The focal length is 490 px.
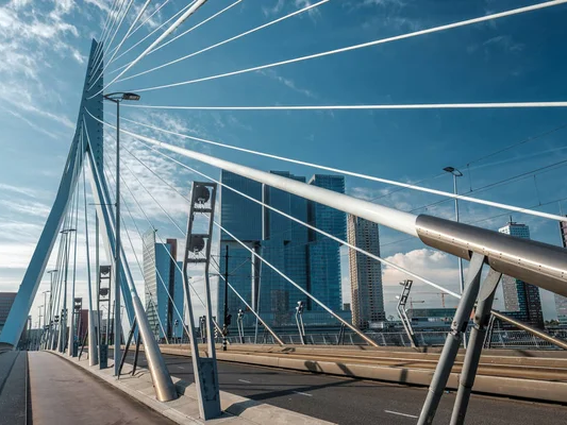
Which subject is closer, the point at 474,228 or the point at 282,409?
the point at 474,228

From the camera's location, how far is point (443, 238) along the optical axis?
4647 millimetres

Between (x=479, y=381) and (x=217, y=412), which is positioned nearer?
(x=217, y=412)

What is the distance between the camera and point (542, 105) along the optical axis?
7114mm

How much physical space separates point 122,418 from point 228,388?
4.48 meters

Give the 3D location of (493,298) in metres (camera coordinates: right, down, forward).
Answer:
(1.80, 0.74, 4.17)

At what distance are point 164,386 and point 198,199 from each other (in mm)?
4860

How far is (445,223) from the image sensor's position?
187 inches

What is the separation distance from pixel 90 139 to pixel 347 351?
22.8 m

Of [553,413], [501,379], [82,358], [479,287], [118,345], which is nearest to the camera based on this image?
[479,287]

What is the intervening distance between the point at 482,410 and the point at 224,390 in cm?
741

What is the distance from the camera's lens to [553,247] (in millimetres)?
3840

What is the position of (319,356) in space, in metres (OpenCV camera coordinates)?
(1.64, 6.54, 22.13)

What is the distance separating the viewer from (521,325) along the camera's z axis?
15541 millimetres

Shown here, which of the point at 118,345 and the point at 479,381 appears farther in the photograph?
the point at 118,345

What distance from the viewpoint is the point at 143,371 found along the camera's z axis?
18.7 meters

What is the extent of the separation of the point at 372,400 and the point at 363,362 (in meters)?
5.50

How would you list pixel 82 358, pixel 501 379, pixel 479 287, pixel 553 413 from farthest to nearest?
pixel 82 358 → pixel 501 379 → pixel 553 413 → pixel 479 287

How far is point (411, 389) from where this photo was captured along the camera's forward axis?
525 inches

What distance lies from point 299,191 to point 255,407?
4863mm

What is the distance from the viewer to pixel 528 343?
74.7ft

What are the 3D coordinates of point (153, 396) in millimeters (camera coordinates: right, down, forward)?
(-3355, 4774, 12689)

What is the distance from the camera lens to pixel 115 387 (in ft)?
54.4
